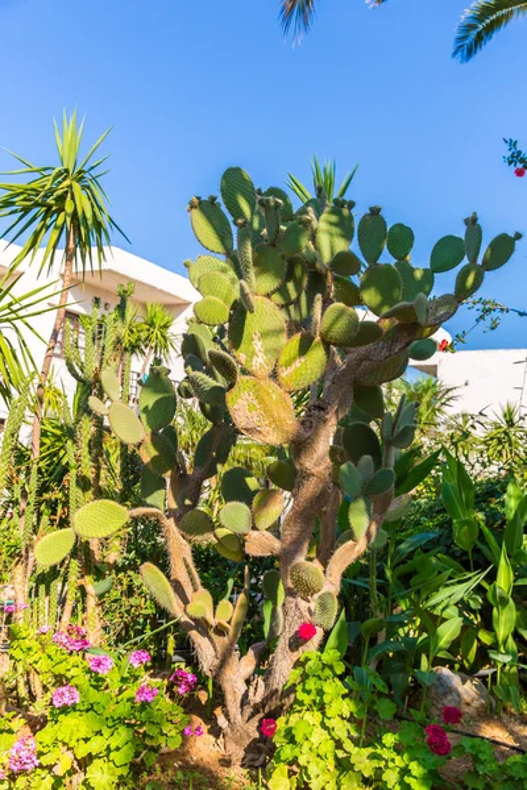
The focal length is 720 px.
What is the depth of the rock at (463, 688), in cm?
351.2
